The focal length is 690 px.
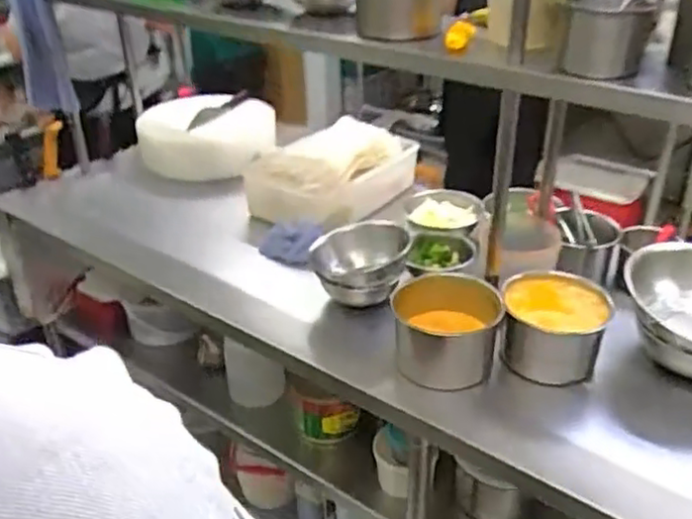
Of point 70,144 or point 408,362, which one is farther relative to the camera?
point 70,144

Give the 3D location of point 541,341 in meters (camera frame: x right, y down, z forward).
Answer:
(0.315, 0.132, 1.110)

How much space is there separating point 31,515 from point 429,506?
1.286m

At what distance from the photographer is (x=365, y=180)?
1653 millimetres

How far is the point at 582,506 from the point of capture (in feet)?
3.040

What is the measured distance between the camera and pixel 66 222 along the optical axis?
68.65 inches

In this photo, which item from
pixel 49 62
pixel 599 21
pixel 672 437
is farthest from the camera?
pixel 49 62

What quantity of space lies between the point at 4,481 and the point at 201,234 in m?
1.592

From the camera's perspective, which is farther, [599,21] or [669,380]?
[669,380]

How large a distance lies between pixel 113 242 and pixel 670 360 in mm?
1214

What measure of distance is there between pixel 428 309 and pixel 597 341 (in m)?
0.292

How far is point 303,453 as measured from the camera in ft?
5.104

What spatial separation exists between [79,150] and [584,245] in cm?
141.6

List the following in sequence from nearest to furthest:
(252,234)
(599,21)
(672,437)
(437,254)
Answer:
1. (599,21)
2. (672,437)
3. (437,254)
4. (252,234)

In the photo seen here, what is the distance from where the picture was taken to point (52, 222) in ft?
5.740

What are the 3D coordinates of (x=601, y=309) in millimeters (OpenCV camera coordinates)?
(408, 80, 1094)

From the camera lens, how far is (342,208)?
1623mm

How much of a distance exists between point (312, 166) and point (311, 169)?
0.058ft

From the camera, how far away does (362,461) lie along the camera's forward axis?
1507mm

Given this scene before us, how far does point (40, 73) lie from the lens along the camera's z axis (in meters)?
1.824

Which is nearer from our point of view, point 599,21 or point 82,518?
point 82,518

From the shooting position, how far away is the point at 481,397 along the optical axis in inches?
43.96

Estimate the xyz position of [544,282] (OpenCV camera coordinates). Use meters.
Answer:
(0.347, 0.041, 1.195)
